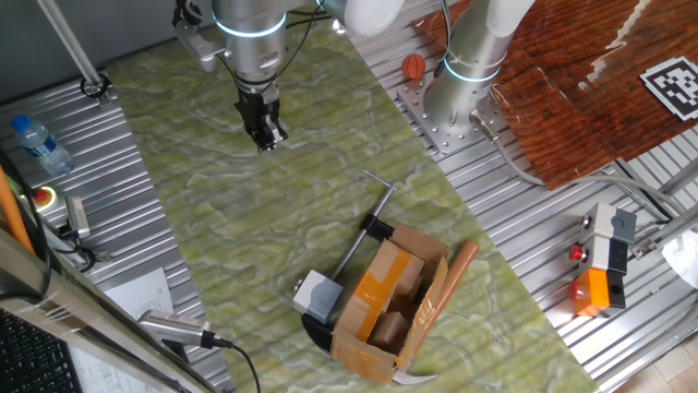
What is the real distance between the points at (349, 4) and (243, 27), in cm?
14.9
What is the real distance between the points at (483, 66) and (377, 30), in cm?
43.9
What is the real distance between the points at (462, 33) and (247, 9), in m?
0.506
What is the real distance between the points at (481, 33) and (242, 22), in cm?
50.3
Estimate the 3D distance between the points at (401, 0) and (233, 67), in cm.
26.2
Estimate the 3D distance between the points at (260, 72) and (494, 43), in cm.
49.2
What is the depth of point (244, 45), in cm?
70.6
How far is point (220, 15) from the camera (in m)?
0.672
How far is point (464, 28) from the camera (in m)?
0.992
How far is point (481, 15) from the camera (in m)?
0.934
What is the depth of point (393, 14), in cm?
67.1
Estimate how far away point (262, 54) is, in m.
0.719
